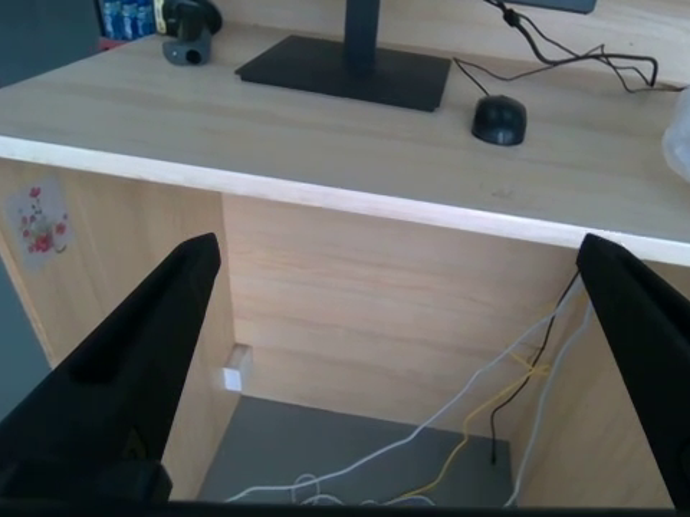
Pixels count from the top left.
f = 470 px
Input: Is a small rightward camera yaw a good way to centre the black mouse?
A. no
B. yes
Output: B
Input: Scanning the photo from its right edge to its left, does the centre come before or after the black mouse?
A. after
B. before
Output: A
